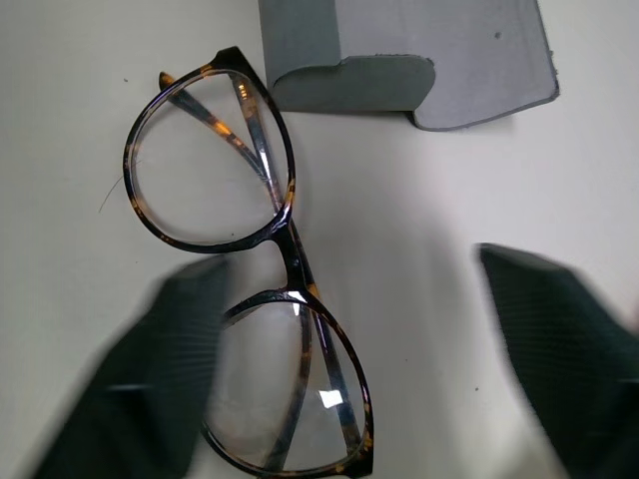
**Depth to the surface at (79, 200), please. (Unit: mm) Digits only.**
109

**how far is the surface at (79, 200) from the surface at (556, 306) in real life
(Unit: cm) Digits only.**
11.8

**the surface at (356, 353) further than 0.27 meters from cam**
No.

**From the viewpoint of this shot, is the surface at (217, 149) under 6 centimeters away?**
No.

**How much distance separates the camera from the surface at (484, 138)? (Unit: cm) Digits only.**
17.0

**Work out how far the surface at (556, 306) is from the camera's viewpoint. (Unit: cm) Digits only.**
7.2

